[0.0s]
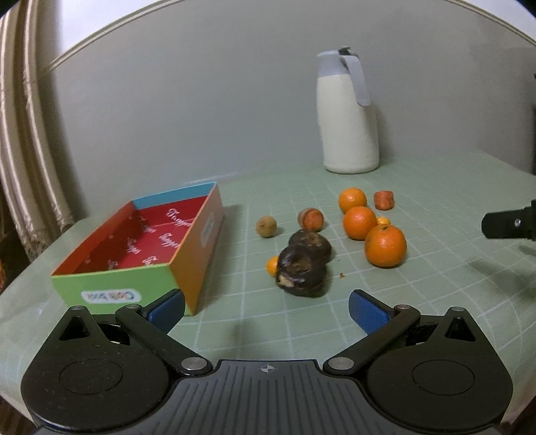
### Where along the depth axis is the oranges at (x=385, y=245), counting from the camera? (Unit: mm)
208 millimetres

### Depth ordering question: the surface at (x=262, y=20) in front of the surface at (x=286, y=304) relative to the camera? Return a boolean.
false

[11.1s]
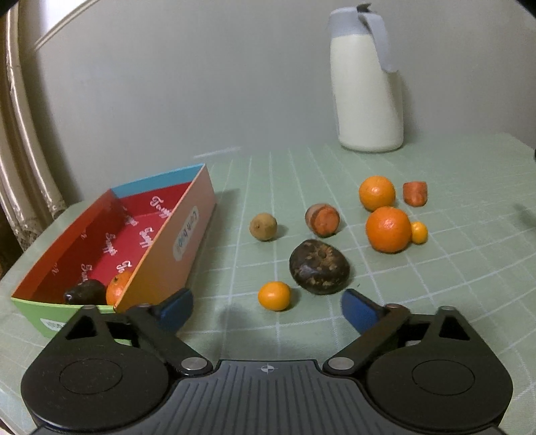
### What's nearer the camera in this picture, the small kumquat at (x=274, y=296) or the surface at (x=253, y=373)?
the surface at (x=253, y=373)

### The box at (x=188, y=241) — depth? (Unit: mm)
227 millimetres

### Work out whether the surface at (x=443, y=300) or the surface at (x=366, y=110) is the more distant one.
the surface at (x=366, y=110)

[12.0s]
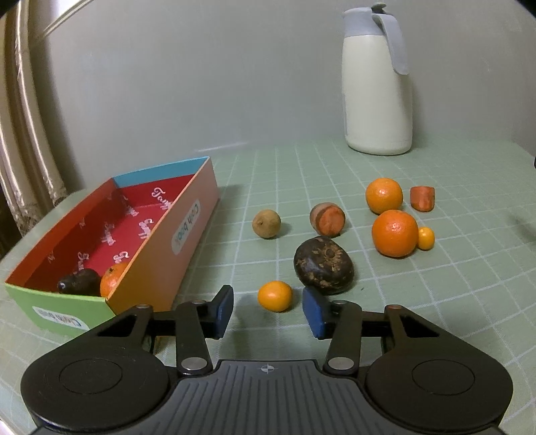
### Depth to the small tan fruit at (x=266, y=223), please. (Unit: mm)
223 millimetres

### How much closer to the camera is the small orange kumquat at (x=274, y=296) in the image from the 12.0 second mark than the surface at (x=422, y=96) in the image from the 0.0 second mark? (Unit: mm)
364 millimetres

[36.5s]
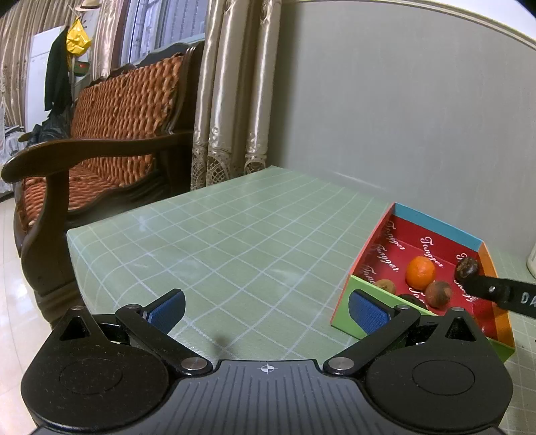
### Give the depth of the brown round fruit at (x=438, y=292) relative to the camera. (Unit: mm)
216 millimetres

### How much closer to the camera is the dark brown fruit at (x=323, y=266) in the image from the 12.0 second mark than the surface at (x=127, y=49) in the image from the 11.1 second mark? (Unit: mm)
231 millimetres

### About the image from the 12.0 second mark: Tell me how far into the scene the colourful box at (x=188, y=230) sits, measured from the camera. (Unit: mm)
221 millimetres

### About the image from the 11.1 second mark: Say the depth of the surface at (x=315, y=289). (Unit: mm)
168 millimetres

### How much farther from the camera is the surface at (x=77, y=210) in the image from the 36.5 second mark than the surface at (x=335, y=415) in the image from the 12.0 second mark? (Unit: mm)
480 millimetres

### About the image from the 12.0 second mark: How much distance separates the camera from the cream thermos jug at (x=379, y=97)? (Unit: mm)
325 millimetres

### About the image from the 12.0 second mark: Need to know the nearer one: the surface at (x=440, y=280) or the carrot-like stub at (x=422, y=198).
the surface at (x=440, y=280)

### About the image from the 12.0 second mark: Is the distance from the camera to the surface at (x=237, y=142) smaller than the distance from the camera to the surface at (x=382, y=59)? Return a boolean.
false

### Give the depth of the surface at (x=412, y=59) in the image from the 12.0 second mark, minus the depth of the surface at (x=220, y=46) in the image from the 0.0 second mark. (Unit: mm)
-102 millimetres

